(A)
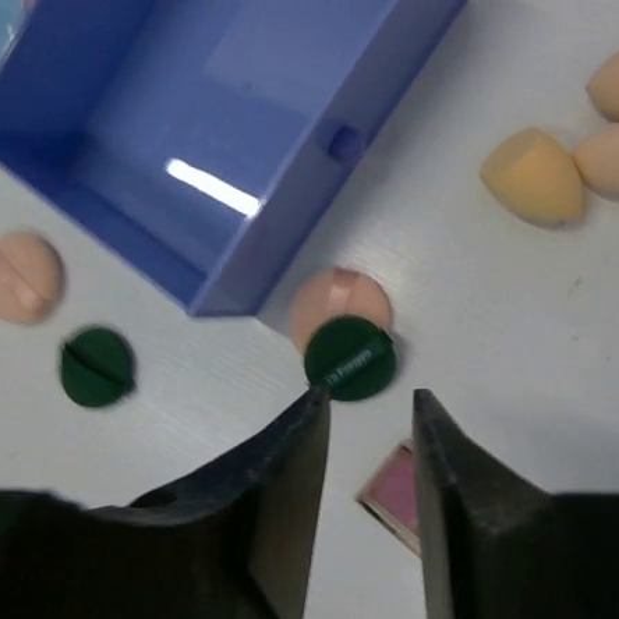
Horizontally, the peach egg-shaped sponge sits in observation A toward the right.
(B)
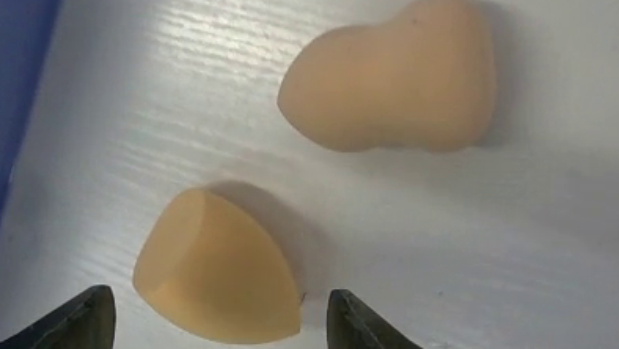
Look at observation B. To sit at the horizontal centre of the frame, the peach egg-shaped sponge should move right.
